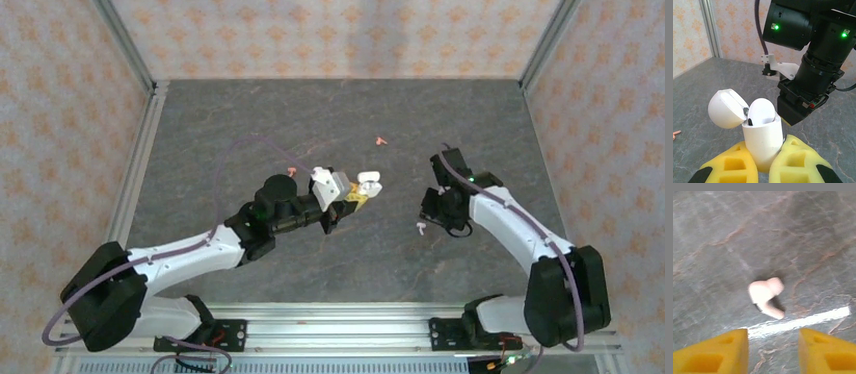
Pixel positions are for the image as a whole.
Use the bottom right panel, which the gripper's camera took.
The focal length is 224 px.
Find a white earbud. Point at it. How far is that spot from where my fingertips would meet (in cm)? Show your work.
Where the fingertips would meet: pixel (773, 338), depth: about 9.3 cm
White earbud: pixel (767, 295), depth: about 14.5 cm
Forward = object depth - fingertip depth = 14.5 - 9.3 = 5.2 cm
Right of the fingertips: about -0.4 cm
Down from the fingertips: about -0.9 cm
Distance = sqrt(forward^2 + right^2 + down^2) = sqrt(5.2^2 + (-0.4)^2 + (-0.9)^2) = 5.3 cm
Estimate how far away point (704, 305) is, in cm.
16.9
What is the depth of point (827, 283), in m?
0.148
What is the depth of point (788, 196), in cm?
14.0
